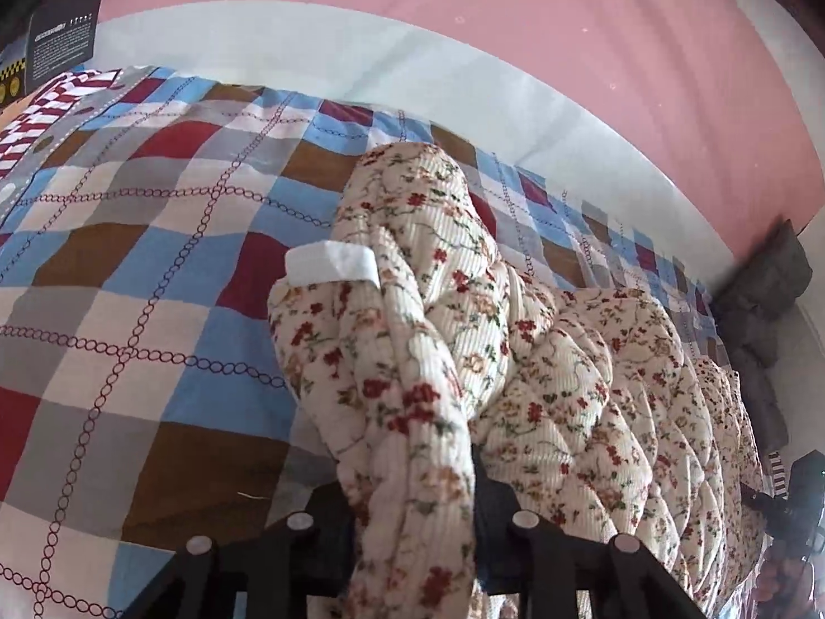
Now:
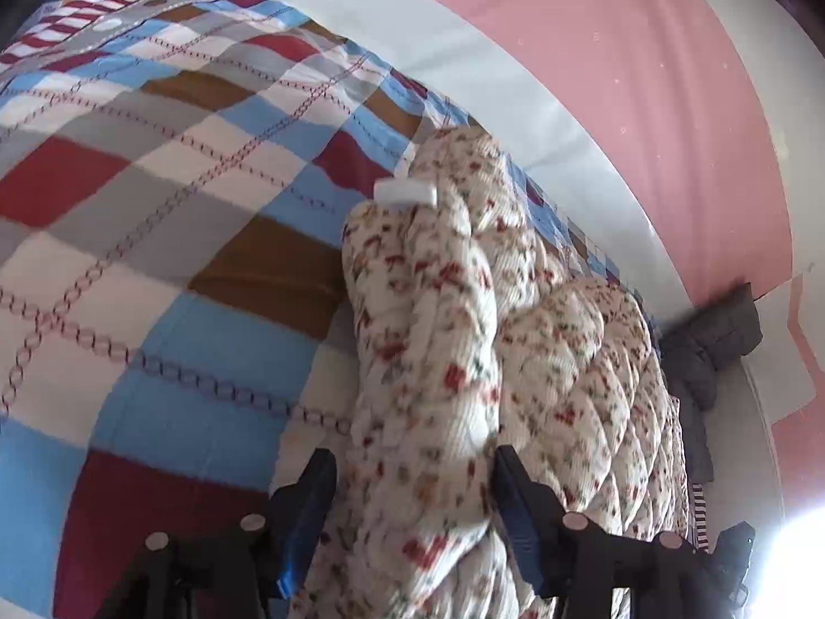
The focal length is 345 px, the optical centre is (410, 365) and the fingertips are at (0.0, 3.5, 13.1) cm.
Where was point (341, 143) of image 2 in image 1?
[253, 251]
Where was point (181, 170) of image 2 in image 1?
[82, 390]
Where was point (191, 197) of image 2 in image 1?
[97, 423]
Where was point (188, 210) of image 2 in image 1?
[99, 441]
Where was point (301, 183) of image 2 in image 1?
[206, 346]
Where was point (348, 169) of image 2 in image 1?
[263, 287]
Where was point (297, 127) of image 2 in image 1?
[200, 251]
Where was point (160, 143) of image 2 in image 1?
[58, 359]
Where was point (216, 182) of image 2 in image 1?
[116, 391]
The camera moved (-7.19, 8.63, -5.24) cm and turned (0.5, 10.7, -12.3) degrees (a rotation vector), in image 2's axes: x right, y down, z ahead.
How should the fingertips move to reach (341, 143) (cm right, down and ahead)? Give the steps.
Match in image 1: (253, 251)
Lens distortion: large, but it mostly cancels out here
With the camera's turn undone = (253, 251) rotated by (-0.5, -10.7, 12.3) degrees = (200, 201)
Shift in x = 200 - 341 = -141 px
Pixels from centre = 200 - 410 = -210 px
Depth = (focal length * move right - pixels from centre * move ahead) / shift = (345 * (-7.19) - (-210) * (-5.24)) / (-141) = (-2480.55 - 1100.4) / (-141) = -3580.95 / (-141) = 25.4 cm
Right of the camera ≈ -6.1 cm
Down from the camera ≈ -19.5 cm
From the fingertips = (right, down, depth) - fingertips = (-6.1, -19.5, 25.4) - (0.0, 3.5, 13.1) = (-6.1, -23.0, 12.3) cm
Would closing now pinch that exact spot? no
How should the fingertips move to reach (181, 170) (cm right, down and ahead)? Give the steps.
Match in image 1: (82, 390)
Lens distortion: too large to triangulate
Estimated depth ≈ 14.3 cm
Right of the camera ≈ -13.3 cm
Down from the camera ≈ -11.3 cm
From the fingertips = (right, down, depth) - fingertips = (-13.3, -11.3, 14.3) - (0.0, 3.5, 13.1) = (-13.3, -14.8, 1.2) cm
Would closing now pinch that exact spot? no
